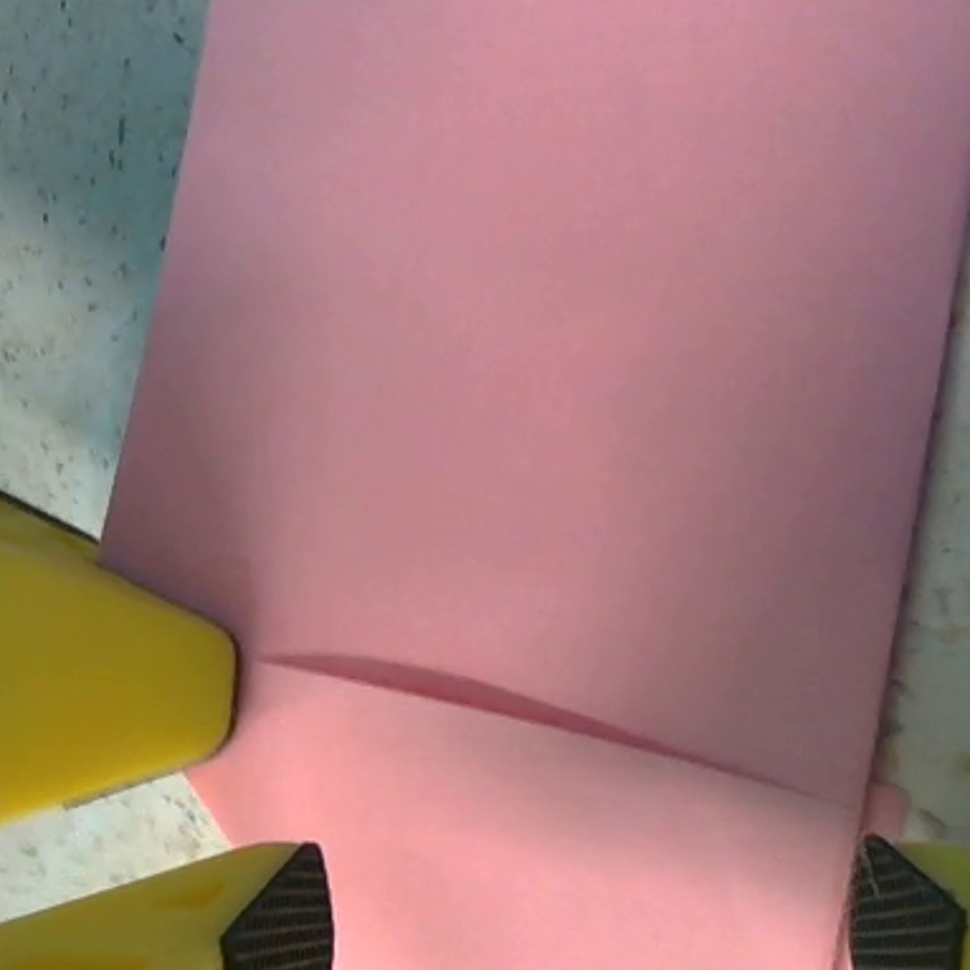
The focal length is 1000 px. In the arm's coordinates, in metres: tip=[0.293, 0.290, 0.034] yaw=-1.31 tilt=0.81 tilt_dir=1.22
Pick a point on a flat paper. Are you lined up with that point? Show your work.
Flat paper: pixel (576, 287)
Where the gripper would land if lowered vertically: (721, 831)
Error right in the image ≈ -0.019 m
Error up in the image ≈ 0.062 m
Image right, in the arm's axes = (cos(yaw), sin(yaw)) = (cos(-1.31), sin(-1.31)) = (0.258, -0.966)
Image up, in the arm's axes = (-sin(yaw), cos(yaw)) = (0.966, 0.258)
Move = error right × image right + error up × image up = -0.019 × (0.258, -0.966) + 0.062 × (0.966, 0.258) = (0.055, 0.034) m
New position = tip + move = (0.293, 0.290) + (0.055, 0.034) = (0.348, 0.324) m
Distance to move = √(0.055² + 0.034²) = 0.065 m
Lined up (within 0.02 m)? 0.065 ≥ 0.02, so no
